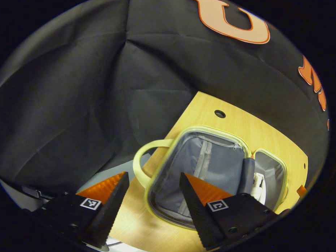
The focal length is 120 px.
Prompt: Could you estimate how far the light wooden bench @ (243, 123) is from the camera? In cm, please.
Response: The range from the camera to the light wooden bench @ (243, 123) is 47.8 cm.

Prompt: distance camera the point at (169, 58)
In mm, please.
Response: The point at (169, 58) sits 488 mm from the camera.

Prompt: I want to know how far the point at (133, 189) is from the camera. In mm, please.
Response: The point at (133, 189) lies at roughly 231 mm from the camera.

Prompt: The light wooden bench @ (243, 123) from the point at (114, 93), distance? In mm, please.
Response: In the real scene, the light wooden bench @ (243, 123) and the point at (114, 93) are separated by 683 mm, point to point.

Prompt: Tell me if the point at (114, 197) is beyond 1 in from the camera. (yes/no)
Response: yes

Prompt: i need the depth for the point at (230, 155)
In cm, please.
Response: From the viewpoint of this photo, the point at (230, 155) is 31.5 cm away.

